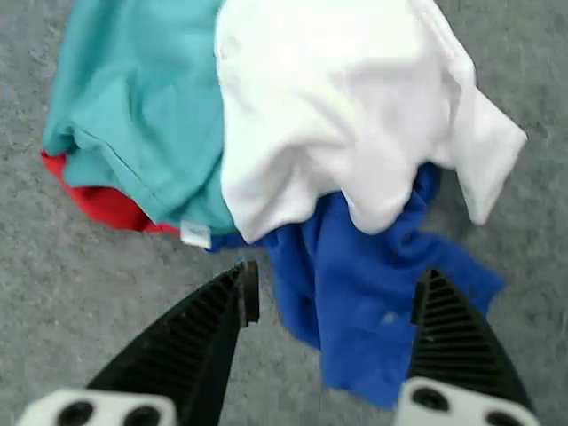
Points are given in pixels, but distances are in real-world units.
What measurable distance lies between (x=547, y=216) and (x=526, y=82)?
0.285ft

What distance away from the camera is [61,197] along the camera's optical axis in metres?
0.27

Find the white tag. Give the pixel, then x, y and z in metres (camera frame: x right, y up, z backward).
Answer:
[195,233], at (-0.044, -0.015, -0.227)

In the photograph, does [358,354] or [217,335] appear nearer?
[217,335]

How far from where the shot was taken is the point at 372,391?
0.25 m

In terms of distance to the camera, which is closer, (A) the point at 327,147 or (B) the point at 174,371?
(B) the point at 174,371

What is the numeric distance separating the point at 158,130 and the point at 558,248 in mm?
259

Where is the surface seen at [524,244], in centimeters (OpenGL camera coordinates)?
(16.2, -2.4, -26.3)

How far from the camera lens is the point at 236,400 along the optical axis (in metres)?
0.27

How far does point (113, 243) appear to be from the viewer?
0.27 m

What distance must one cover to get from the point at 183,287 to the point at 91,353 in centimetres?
8.0

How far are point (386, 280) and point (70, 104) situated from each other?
0.664 ft

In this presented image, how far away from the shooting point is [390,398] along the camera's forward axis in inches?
9.83

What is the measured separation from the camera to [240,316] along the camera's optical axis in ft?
0.39

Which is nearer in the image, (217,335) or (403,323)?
(217,335)

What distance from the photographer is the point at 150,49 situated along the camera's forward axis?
0.23 m

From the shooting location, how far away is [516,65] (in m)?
0.25

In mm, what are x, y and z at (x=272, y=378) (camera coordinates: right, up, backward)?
(-1, -112, -267)
